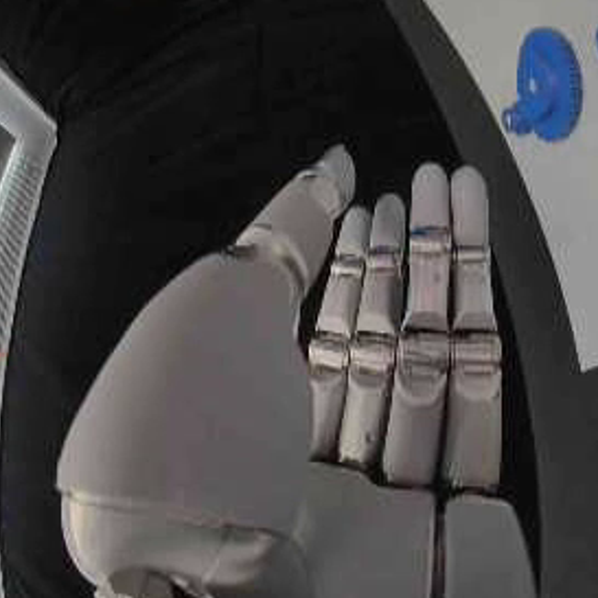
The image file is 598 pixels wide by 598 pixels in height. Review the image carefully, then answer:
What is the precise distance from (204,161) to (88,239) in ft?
1.92

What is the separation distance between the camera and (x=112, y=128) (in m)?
1.17

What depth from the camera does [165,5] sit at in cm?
109.0

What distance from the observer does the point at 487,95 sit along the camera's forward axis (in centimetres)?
22.6

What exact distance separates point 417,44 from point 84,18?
1.63 meters

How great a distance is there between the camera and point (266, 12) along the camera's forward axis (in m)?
1.07

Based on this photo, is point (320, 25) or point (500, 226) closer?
point (500, 226)

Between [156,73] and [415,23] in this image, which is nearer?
[415,23]

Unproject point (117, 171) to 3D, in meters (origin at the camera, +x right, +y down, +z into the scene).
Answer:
(-0.776, -0.438, 1.071)

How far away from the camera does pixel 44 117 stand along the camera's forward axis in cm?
125.7

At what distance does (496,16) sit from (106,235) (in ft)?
4.07

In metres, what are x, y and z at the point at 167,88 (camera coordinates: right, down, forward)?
(-0.580, -0.758, 1.110)

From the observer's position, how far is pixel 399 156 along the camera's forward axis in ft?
2.50

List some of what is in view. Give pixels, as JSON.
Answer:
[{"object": "gear", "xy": [548, 86]}]

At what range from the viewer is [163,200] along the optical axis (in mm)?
954

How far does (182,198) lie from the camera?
93.3cm

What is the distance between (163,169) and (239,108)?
341mm

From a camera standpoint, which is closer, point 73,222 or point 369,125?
point 369,125
